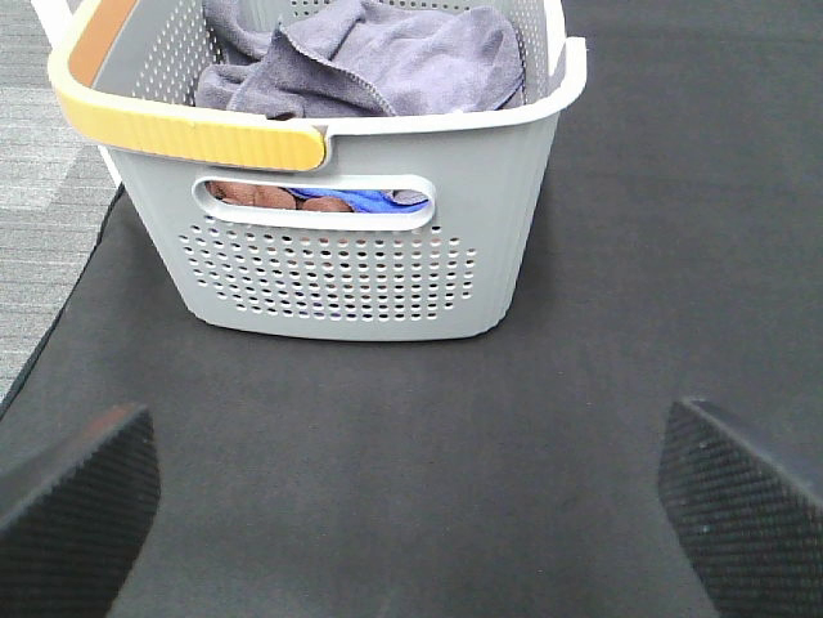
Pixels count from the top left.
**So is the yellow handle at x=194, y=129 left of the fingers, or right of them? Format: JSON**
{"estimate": "left"}

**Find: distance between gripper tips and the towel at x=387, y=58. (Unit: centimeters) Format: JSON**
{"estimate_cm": 44.4}

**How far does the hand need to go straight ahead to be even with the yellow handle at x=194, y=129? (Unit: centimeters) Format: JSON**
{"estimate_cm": 18.5}

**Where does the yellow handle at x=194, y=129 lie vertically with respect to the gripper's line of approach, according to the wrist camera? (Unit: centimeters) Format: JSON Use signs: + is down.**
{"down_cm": -3.5}

